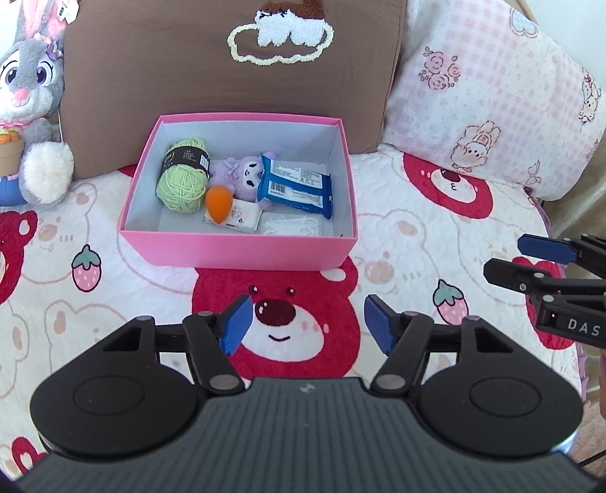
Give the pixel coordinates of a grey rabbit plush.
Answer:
(30, 110)

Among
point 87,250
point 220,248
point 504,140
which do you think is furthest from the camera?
point 504,140

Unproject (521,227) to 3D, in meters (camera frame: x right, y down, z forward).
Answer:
(0.482, -0.014, 0.498)

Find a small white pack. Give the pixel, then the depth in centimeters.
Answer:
(236, 220), 40.5 centimeters

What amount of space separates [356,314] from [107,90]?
53.5 cm

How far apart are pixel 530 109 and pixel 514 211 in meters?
0.236

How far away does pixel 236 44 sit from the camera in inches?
13.35

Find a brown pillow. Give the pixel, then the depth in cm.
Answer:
(227, 83), 37.3 cm

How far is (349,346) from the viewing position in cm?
35.7

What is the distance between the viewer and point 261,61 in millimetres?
358

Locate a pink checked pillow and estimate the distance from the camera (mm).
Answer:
[492,99], 401 mm

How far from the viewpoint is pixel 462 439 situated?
38 millimetres

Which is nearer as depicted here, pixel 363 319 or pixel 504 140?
pixel 363 319

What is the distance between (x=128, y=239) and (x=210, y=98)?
0.239 metres

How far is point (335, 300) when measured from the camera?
0.389m

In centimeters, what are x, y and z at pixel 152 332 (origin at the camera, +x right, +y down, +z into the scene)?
(-5.1, 3.3, 8.1)

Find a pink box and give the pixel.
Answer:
(235, 248)

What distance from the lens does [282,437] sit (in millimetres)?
44

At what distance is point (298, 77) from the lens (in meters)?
0.376

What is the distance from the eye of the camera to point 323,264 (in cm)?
38.4

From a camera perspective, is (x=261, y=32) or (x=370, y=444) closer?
(x=370, y=444)

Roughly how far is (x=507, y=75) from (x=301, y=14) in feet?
1.244

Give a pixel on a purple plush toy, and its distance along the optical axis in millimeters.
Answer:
[235,171], 421 millimeters
